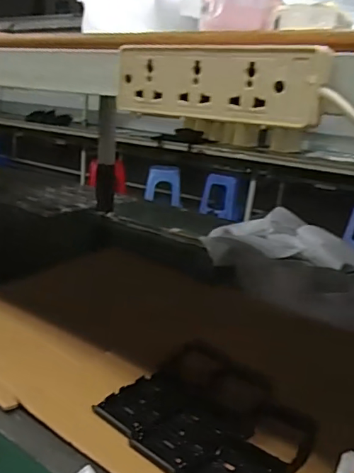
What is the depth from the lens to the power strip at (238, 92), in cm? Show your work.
Edge pixels: (118, 79), (328, 81)
Real size parallel to the image plane ≈ 16.1 cm
Size in the image = √((328 - 118)² + (81 - 79)²) = 210 px
Focal length ≈ 480 px
Depth = focal length × real size / size in the image = 480 × 16.1 / 210 = 36.8 cm
